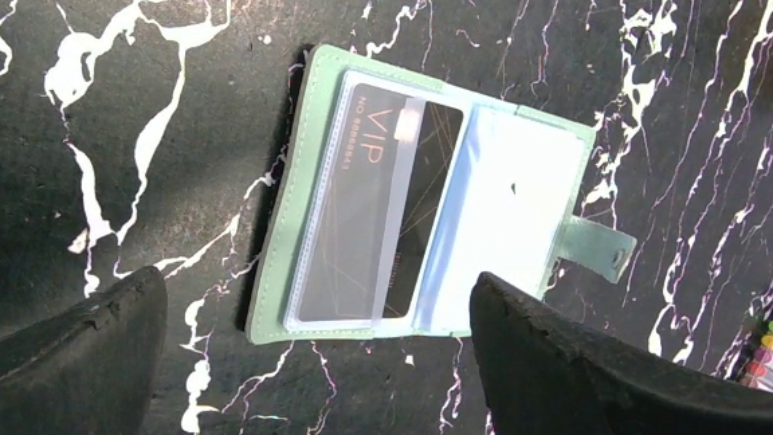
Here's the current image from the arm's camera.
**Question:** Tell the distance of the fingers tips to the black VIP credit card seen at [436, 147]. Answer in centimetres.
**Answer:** 9.1 centimeters

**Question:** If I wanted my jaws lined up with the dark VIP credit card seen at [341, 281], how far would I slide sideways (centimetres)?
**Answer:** right: 0.8 centimeters

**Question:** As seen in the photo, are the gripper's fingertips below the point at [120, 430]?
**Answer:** no

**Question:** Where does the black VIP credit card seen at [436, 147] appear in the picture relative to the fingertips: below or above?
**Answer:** above

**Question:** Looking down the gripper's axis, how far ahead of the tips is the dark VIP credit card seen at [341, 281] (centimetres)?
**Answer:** 3.5 centimeters

